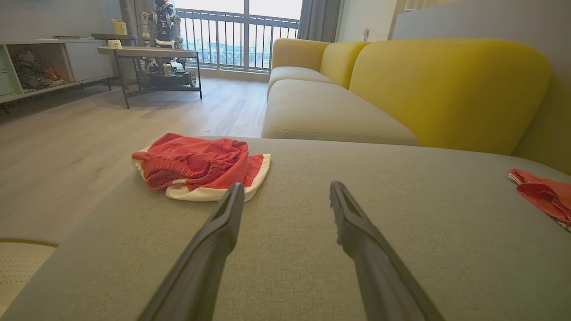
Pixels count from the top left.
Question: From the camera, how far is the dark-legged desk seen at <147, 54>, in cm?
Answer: Around 179.6 centimetres.

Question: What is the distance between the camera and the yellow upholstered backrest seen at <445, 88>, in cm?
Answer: Around 72.7 centimetres.

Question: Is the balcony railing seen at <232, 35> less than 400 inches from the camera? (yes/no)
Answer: Yes.

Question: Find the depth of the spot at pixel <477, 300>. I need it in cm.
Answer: Around 21.9 centimetres.

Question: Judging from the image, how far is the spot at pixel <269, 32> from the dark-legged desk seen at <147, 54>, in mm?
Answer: Around 2419 millimetres.

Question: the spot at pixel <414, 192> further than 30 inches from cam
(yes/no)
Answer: No.

